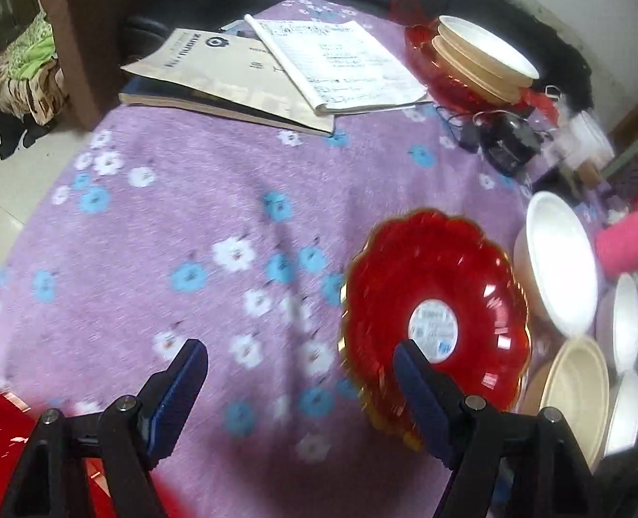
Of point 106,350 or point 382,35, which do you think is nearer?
point 106,350

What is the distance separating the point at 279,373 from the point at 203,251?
9.0 centimetres

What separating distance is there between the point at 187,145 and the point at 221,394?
0.179 meters

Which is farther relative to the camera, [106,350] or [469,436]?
[106,350]

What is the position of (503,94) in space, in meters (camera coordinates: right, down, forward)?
(0.240, -0.209, 0.278)

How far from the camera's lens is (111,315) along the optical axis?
14.7cm

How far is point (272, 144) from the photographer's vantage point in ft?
0.725

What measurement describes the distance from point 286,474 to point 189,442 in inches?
2.34

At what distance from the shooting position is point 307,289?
0.183 meters

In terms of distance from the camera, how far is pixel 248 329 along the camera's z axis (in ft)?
0.544

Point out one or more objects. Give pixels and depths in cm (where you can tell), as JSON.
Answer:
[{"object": "purple flowered tablecloth", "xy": [208, 228], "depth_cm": 18.4}, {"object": "pink cup", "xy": [634, 241]}, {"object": "red scalloped plate", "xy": [434, 302], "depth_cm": 20.0}, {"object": "beige bowl", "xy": [577, 394]}]

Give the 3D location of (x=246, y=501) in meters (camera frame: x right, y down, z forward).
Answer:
(-0.040, 0.141, 0.125)

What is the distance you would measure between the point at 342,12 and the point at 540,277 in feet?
1.569

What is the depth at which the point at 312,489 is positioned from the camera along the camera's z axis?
13.7 centimetres

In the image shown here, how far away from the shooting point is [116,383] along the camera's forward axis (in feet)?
0.439

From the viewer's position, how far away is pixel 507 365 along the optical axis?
17.3cm

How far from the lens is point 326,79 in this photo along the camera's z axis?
260mm

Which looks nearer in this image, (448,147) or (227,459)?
(227,459)
